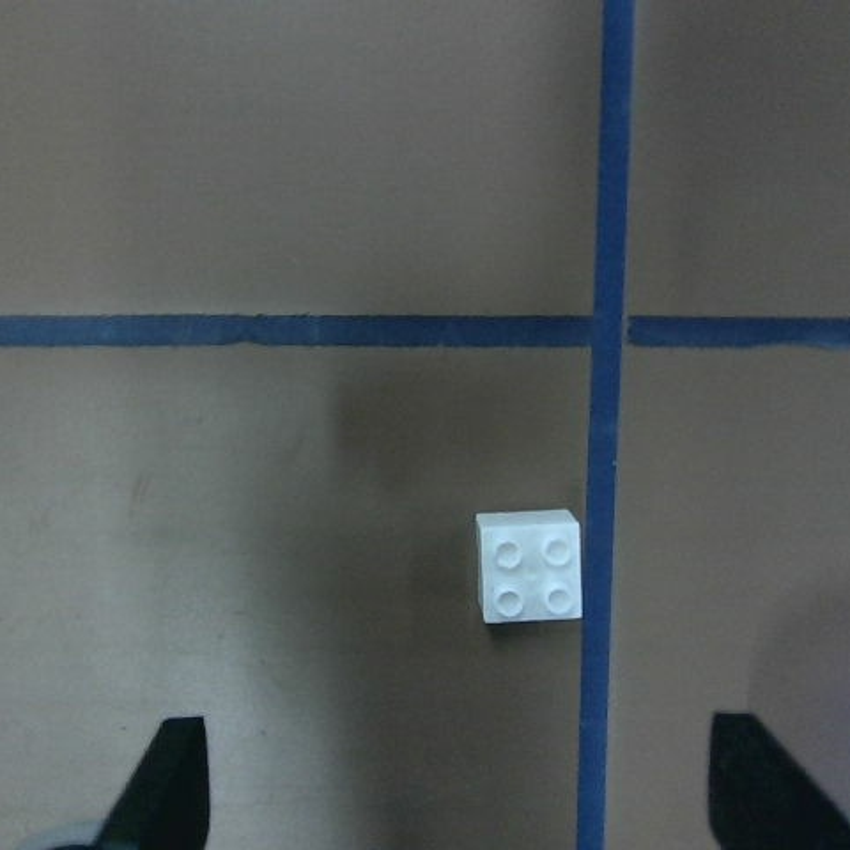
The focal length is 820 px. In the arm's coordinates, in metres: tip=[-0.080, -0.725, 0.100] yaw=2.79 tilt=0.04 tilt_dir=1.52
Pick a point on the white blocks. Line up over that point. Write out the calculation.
White blocks: at (528, 567)
Spot straight below the gripper: (435, 563)
Gap right in the picture ≈ 0.027 m
Gap up in the picture ≈ 0.004 m
Picture right, in the arm's axes = (cos(yaw), sin(yaw)) = (cos(2.79), sin(2.79)) = (-0.939, 0.344)
Picture up, in the arm's axes = (-sin(yaw), cos(yaw)) = (-0.344, -0.939)
Move = gap right · picture right + gap up · picture up = 0.027 · (-0.939, 0.344) + 0.004 · (-0.344, -0.939) = (-0.027, 0.006) m
New position = tip + move = (-0.080, -0.725) + (-0.027, 0.006) = (-0.107, -0.719) m
Distance to move = √((-0.027)² + 0.006²) = 0.028 m
Lined up before moving (within 0.02 m)? 0.028 ≥ 0.02, so no
